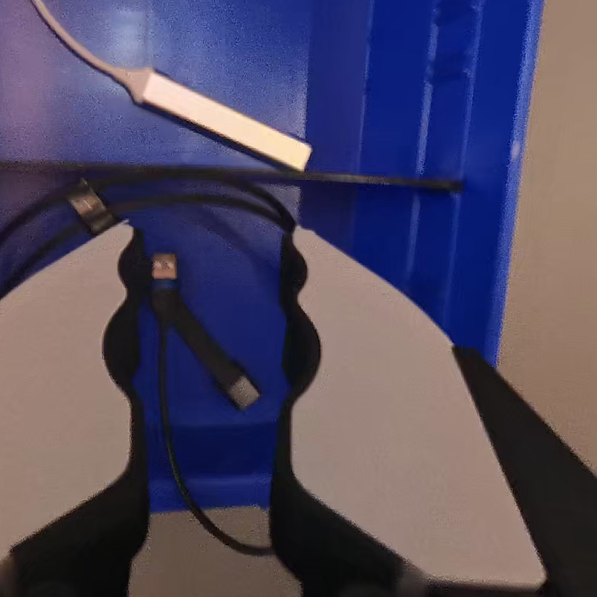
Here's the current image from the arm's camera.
How far back from the lens is the surface at [79, 491]?
A: 0.016 m B: 0.042 m C: 0.026 m D: 0.067 m
D

I need to know which is nearer the camera, the surface at [52, 456] or the surface at [581, 243].
A: the surface at [581, 243] B: the surface at [52, 456]
B

Depth of the surface at [439, 76] from the viewer?
A: 0.123 m B: 0.255 m
B

Taking depth into account, what's the distance between the surface at [461, 261] and the surface at [581, 243]?
A: 0.075 m B: 0.158 m
B

how far away is the surface at [461, 261] from the camera in this shot
A: 0.247 m B: 0.115 m
A

Length of the straight line joining the surface at [439, 76] and the surface at [79, 491]?
A: 0.780 m B: 0.234 m C: 0.427 m
B

